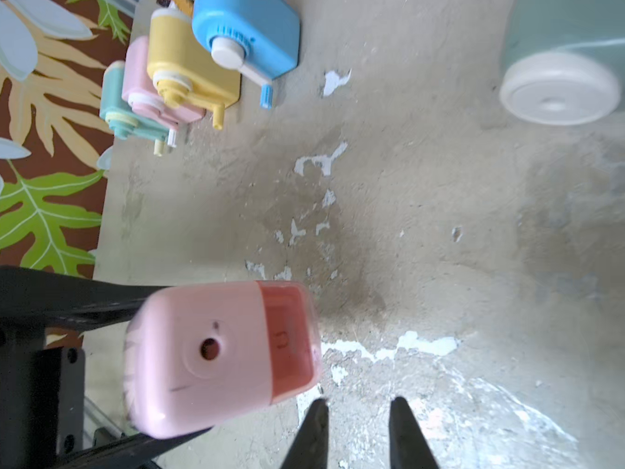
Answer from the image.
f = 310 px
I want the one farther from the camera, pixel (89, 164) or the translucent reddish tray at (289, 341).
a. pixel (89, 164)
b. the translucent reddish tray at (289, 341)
a
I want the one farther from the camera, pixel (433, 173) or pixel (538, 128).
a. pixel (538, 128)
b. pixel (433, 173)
b
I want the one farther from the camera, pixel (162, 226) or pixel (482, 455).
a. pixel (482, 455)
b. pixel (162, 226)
b
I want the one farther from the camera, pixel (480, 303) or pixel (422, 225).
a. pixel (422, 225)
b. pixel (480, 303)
a
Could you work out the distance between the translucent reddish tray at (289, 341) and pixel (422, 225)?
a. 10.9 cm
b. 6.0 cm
a
